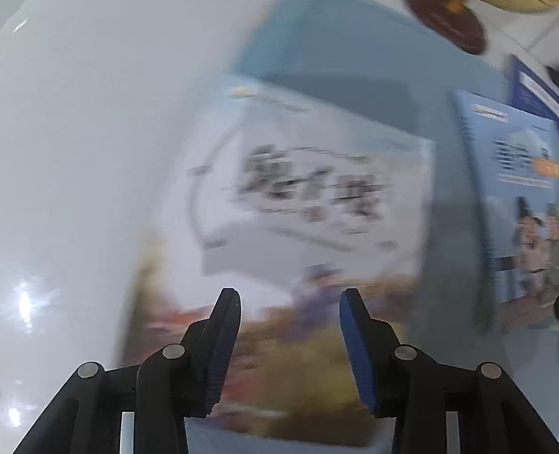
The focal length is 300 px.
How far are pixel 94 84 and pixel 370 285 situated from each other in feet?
0.793

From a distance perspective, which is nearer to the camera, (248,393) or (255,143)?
(248,393)

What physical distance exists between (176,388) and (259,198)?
0.114 m

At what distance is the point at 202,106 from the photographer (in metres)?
0.179

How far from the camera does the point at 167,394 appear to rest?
6.1cm

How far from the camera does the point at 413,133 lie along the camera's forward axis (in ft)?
0.632

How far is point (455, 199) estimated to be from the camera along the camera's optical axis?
0.186 m

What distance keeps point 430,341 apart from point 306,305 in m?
0.088

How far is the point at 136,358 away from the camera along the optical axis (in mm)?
134

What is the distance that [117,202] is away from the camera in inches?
6.28

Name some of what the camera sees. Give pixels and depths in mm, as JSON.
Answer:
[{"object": "glossy white counter", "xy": [50, 117], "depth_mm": 166}, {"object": "cover", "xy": [526, 207], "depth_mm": 184}, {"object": "black brush-lettered title", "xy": [309, 207], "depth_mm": 166}, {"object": "light-blue textured mat", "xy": [338, 43], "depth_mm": 207}]

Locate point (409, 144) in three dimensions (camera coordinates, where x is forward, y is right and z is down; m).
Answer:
(0.189, 0.092, -0.058)

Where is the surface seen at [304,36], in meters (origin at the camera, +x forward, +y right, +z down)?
(0.204, 0.020, -0.155)

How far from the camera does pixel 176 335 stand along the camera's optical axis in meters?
0.140

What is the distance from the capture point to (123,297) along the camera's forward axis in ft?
0.478

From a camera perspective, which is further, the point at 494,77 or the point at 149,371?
the point at 494,77

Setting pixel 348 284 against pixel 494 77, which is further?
pixel 494 77

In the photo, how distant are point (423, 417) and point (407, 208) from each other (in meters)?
0.142
